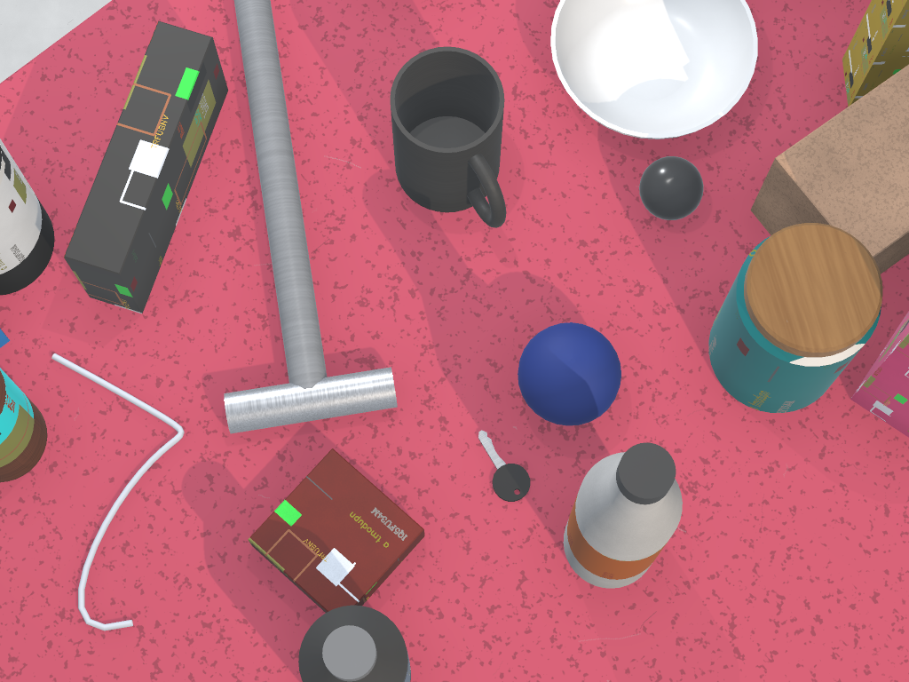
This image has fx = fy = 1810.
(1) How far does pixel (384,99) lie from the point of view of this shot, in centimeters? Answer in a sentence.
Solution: By my estimate, pixel (384,99) is 125.4 cm from the camera.
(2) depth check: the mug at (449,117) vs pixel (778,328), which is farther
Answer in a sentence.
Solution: Given the mug at (449,117) and pixel (778,328), the farther one from the lens is the mug at (449,117).
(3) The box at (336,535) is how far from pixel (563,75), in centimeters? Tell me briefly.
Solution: Straight-line distance, pixel (563,75) to the box at (336,535): 34.4 cm.
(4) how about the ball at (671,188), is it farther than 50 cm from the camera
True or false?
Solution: True.
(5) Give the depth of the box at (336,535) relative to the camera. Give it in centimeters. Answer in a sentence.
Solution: The depth of the box at (336,535) is 114.4 cm.
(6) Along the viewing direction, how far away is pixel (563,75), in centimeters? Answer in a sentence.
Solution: The camera sees pixel (563,75) at a depth of 121.9 cm.
